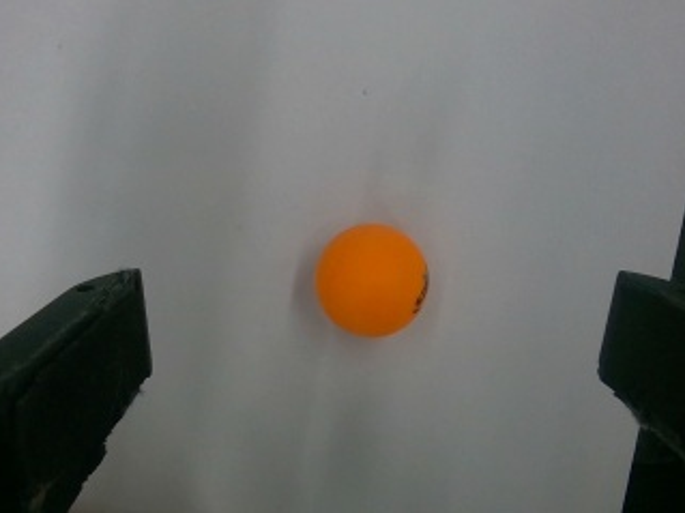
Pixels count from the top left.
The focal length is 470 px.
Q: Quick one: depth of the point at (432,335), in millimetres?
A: I'd say 191 millimetres.
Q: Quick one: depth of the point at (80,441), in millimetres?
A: I'd say 62 millimetres.
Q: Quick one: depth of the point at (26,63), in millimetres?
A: I'd say 190 millimetres.
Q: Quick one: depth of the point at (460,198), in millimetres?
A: I'd say 187 millimetres.
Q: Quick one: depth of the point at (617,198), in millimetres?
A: I'd say 183 millimetres.
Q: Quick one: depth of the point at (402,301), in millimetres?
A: I'd say 155 millimetres.
